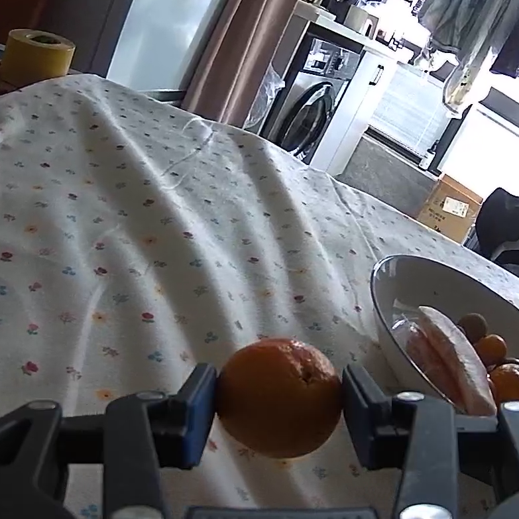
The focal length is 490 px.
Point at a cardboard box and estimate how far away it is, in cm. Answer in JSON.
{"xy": [452, 205], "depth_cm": 244.6}
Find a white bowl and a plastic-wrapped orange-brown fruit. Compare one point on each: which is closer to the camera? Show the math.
White bowl: at (404, 283), depth ≈ 36.7 cm
Plastic-wrapped orange-brown fruit: at (279, 400), depth ≈ 12.6 cm
Depths: 12.6 < 36.7
Closer: plastic-wrapped orange-brown fruit
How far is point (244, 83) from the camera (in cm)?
133.9
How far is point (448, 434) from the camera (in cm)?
8.2
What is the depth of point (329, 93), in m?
2.017
